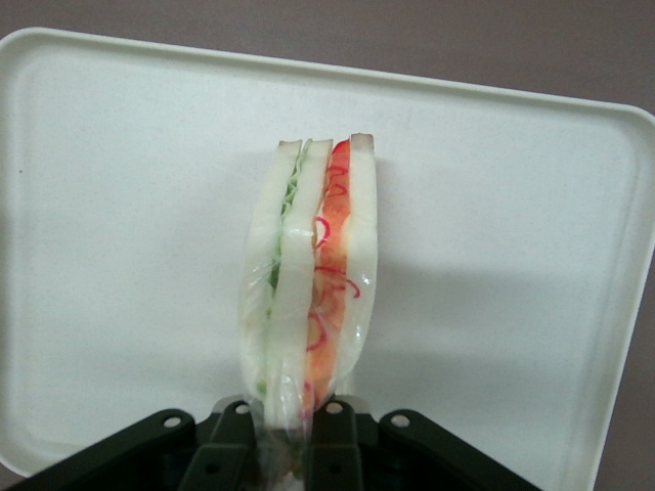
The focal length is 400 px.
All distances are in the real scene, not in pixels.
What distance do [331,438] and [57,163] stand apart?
0.23 metres

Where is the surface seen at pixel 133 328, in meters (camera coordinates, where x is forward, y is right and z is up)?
(0.245, -0.122, -0.048)

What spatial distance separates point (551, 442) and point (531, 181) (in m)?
0.17

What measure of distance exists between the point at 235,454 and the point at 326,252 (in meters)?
0.08

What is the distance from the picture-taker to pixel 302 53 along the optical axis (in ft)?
0.73

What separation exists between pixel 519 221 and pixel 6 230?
30.5cm

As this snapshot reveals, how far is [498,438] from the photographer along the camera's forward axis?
0.25 meters

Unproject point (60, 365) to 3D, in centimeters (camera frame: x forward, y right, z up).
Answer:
(24.9, -17.0, -7.2)

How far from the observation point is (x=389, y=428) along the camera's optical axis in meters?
0.11

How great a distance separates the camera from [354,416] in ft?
0.38

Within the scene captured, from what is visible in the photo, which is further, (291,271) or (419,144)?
(419,144)

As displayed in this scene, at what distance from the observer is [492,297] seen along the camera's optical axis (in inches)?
9.42

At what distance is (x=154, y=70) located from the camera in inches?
8.76

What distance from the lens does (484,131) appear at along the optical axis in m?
0.23

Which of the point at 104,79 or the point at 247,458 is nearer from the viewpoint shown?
the point at 247,458

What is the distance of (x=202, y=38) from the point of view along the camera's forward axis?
222mm

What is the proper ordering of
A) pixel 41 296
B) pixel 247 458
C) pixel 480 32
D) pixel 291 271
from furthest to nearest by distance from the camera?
pixel 41 296 → pixel 480 32 → pixel 291 271 → pixel 247 458

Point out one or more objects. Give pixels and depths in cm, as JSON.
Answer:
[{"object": "sandwich", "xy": [312, 287], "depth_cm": 14.2}, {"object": "tray", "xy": [124, 205], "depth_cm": 23.4}]
